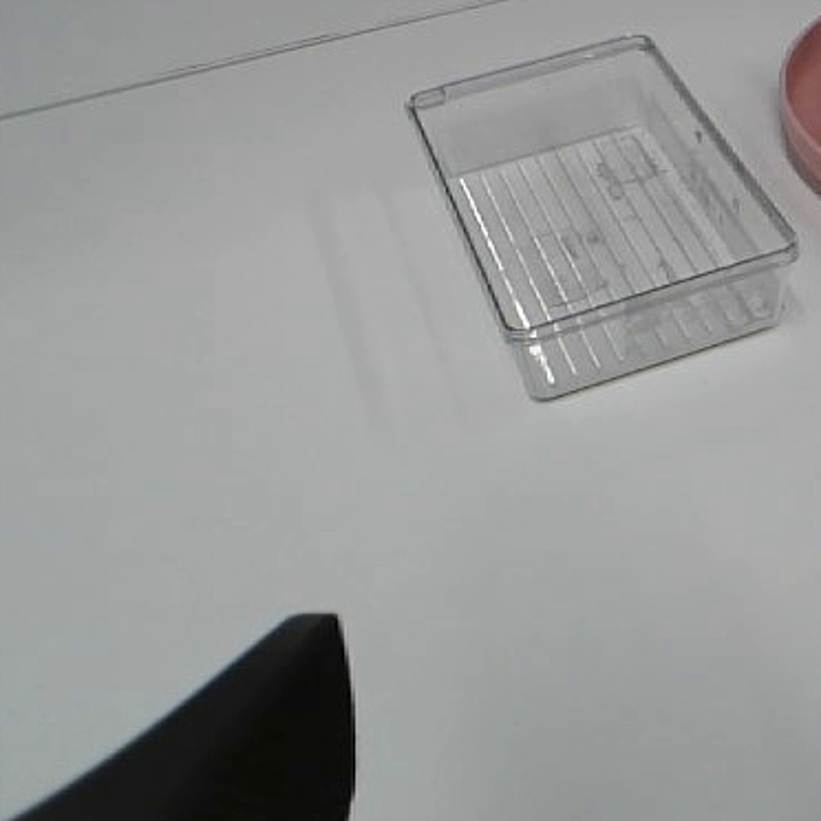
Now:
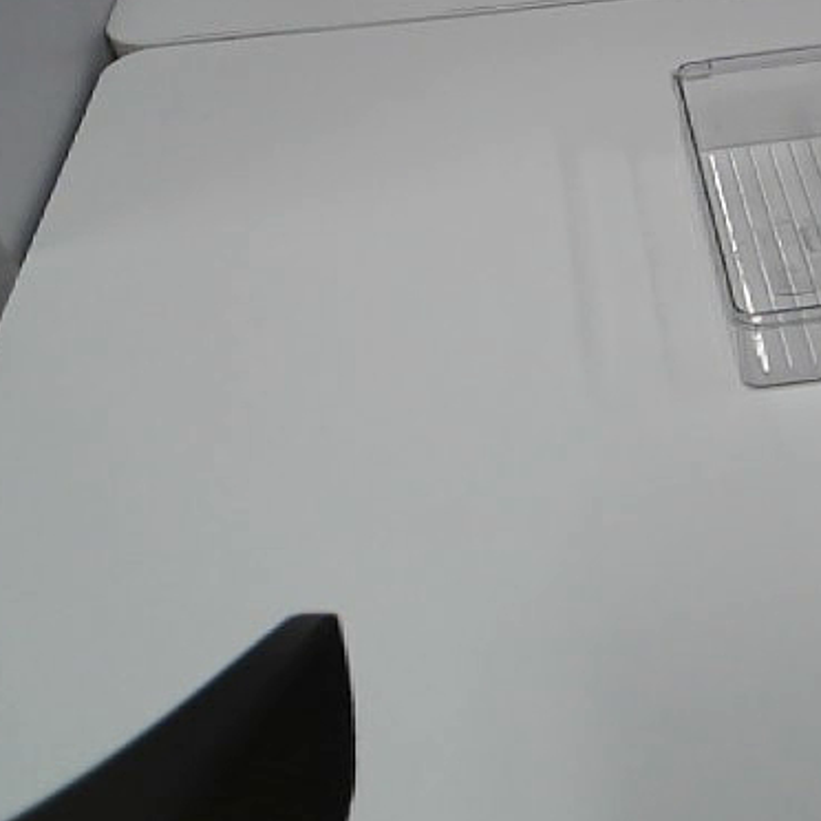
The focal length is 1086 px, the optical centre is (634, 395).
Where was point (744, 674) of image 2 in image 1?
[582, 685]
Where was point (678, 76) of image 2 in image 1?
[412, 106]
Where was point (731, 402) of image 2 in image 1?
[524, 420]
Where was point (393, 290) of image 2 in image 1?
[150, 372]
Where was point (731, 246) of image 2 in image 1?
[497, 266]
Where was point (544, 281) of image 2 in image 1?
[311, 334]
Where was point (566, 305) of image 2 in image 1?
[339, 355]
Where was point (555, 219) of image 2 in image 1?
[312, 269]
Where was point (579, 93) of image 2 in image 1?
[315, 138]
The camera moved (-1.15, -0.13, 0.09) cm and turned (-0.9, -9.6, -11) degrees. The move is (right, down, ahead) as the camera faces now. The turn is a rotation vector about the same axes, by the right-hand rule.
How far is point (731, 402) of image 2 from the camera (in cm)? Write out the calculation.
Same point in image 1: (524, 420)
Lens distortion: small
Corrected for the turn = (524, 420) rotated by (0.9, 9.6, 11) degrees = (704, 399)
Disparity in x = 704 - 731 = -27 px
Pixels from centre = 704 - 634 = 70 px
Depth = (focal length * move right - pixels from centre * move ahead) / disparity = (1086 * (-1.15) - 70 * 0.09) / (-27) = (-1248.9 - 6.3) / (-27) = -1255.2 / (-27) = 46.5 cm
